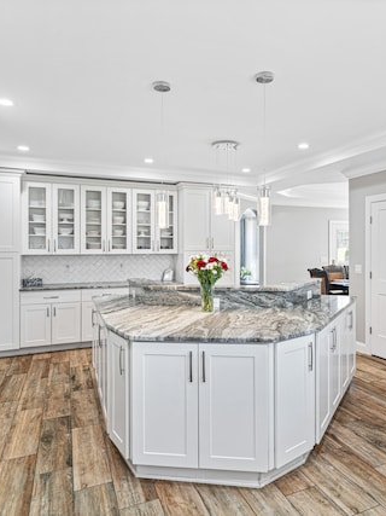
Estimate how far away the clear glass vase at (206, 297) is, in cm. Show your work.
Edge pixels: (206, 283), (208, 312)
Actual size ≈ 22.9 cm
Apparent size = sqrt((208 - 206)^2 + (312 - 283)^2) = 29 px
Focal length ≈ 400 px
Distance = focal length * actual size / apparent size = 400 * 22.9 / 29 = 315.9 cm
